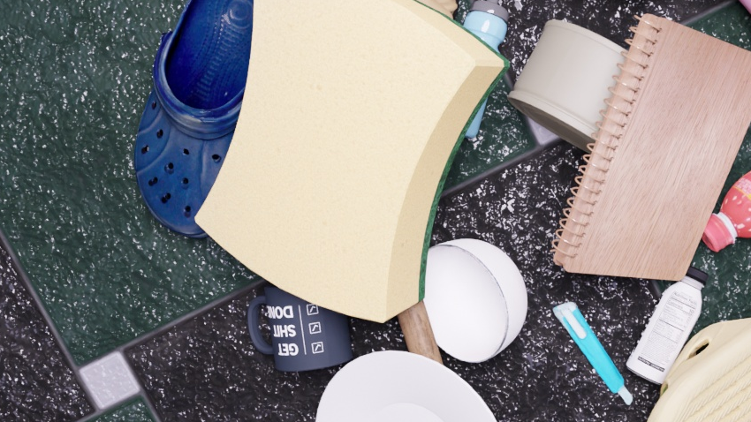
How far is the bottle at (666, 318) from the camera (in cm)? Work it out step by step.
Edge pixels: (699, 269), (642, 377)
Physical size ≈ 11.8 cm
Apparent size = sqrt((699 - 642)^2 + (377 - 269)^2) = 122 px
Focal length ≈ 810 px
Depth = focal length * physical size / apparent size = 810 * 11.8 / 122 = 78.3 cm
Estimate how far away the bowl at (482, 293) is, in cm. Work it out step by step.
Edge pixels: (475, 238), (475, 362)
Physical size ≈ 11.4 cm
Apparent size = 362 - 238 = 124 px
Depth = focal length * physical size / apparent size = 810 * 11.4 / 124 = 74.5 cm
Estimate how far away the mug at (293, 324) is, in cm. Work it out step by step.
Edge pixels: (247, 315), (352, 357)
Physical size ≈ 10.7 cm
Apparent size = sqrt((352 - 247)^2 + (357 - 315)^2) = 113 px
Depth = focal length * physical size / apparent size = 810 * 10.7 / 113 = 76.7 cm
